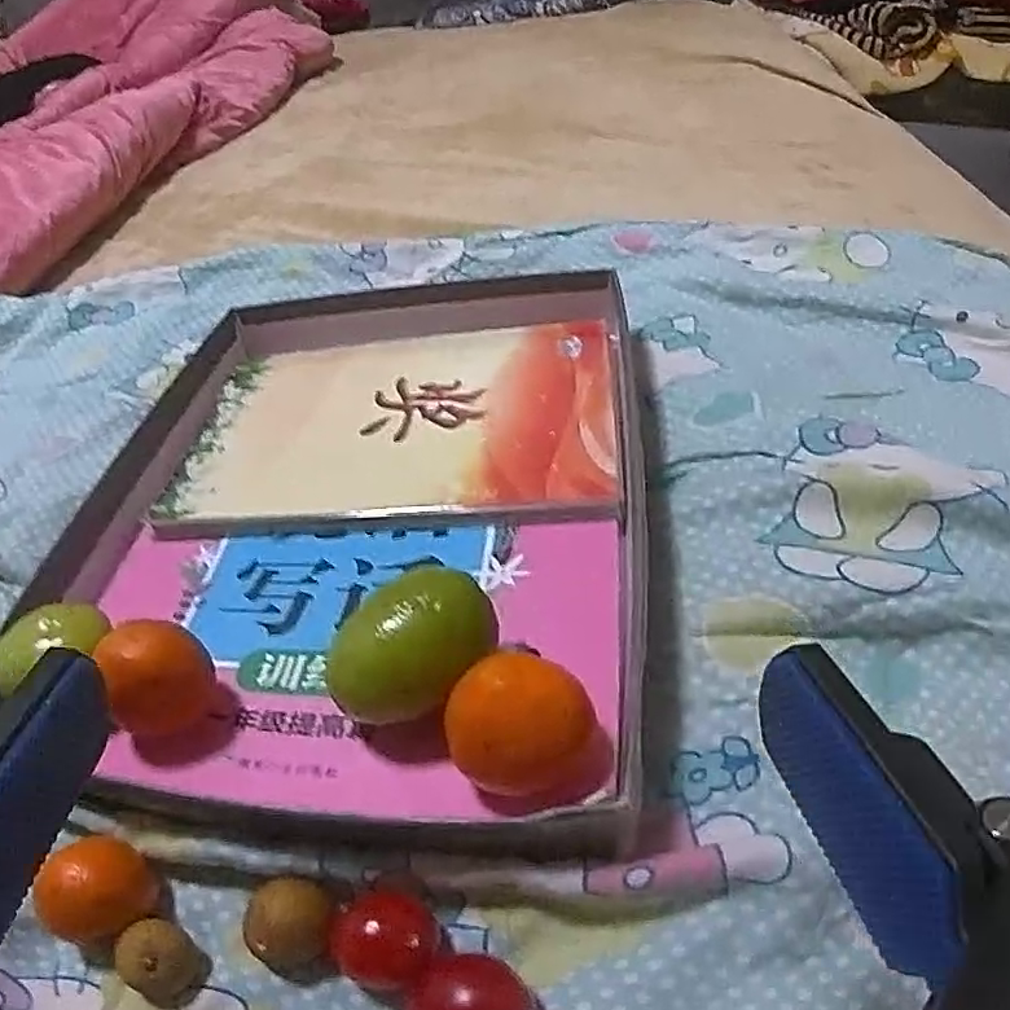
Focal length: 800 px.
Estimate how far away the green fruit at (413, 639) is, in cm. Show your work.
True span ~ 5.3 cm
Endpoints: (345, 712), (472, 578)
Span in pixels = sqrt((472 - 345)**2 + (712 - 578)**2) = 185 px
Depth = focal length * true span / span in pixels = 800 * 5.3 / 185 = 22.9 cm
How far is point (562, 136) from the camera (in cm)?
74.9
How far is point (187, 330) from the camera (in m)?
0.503
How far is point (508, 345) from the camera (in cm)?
39.7
